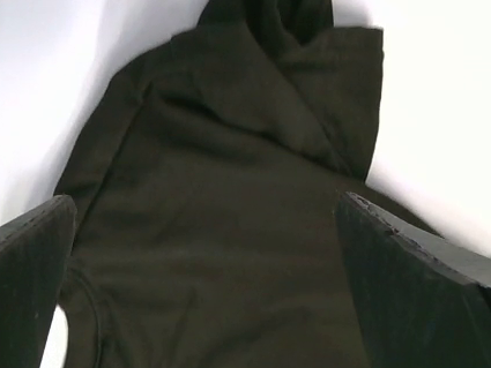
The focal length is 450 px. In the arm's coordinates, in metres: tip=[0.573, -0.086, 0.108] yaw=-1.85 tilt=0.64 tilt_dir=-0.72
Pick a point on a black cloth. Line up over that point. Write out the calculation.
Black cloth: at (208, 306)
Going straight down, the gripper lands at: (158, 142)
Offset right in the picture ≈ 0.029 m
Offset up in the picture ≈ -0.111 m
Picture right, in the arm's axes = (cos(yaw), sin(yaw)) = (cos(-1.85), sin(-1.85)) = (-0.276, -0.961)
Picture up, in the arm's axes = (-sin(yaw), cos(yaw)) = (0.961, -0.276)
Move = offset right * picture right + offset up * picture up = 0.029 * (-0.276, -0.961) + (-0.111) * (0.961, -0.276) = (-0.115, 0.003) m
Target = tip + move = (0.573, -0.086) + (-0.115, 0.003) = (0.458, -0.083) m
Distance to move = sqrt((-0.115)^2 + 0.003^2) = 0.115 m
Lined up before moving (within 0.02 m)? 0.115 >= 0.02, so no
